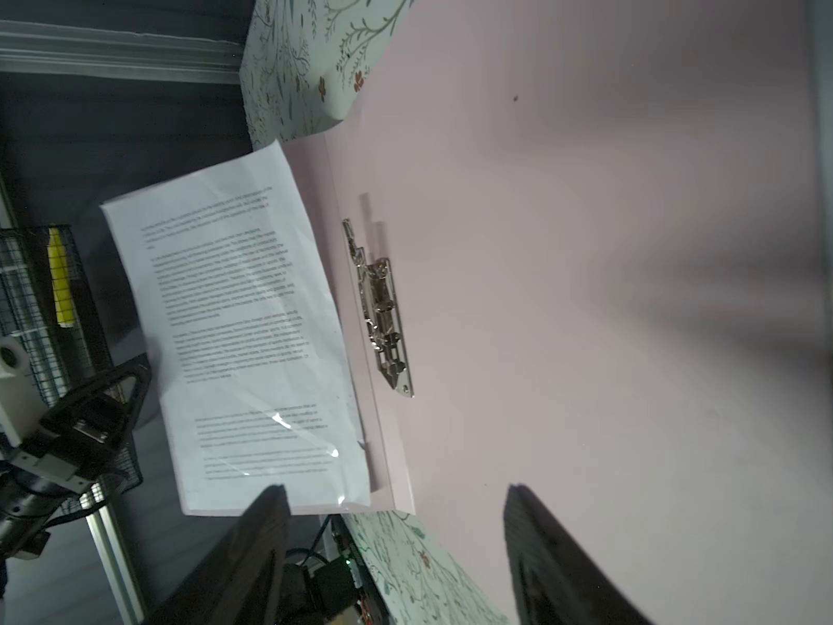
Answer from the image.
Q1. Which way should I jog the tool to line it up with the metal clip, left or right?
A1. Left

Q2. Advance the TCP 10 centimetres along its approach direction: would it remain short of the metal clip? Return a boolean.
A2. True

